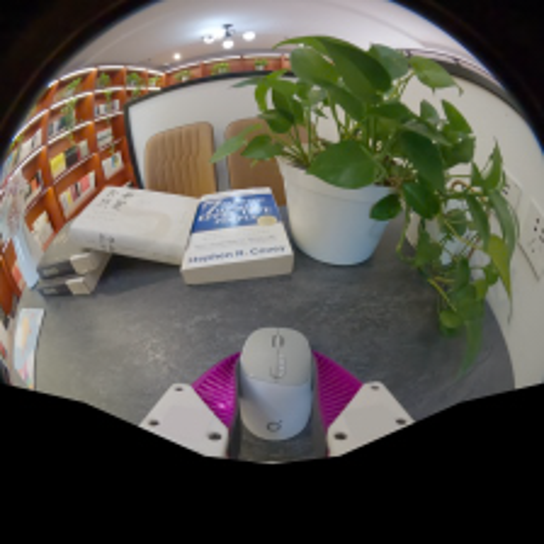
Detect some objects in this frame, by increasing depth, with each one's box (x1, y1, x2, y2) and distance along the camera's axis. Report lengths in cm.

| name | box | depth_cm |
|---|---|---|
| thick white book | [70, 187, 199, 265] | 26.5 |
| thick white book | [180, 187, 294, 284] | 28.7 |
| brown chair | [226, 117, 287, 206] | 79.0 |
| brown chair | [143, 121, 216, 197] | 92.8 |

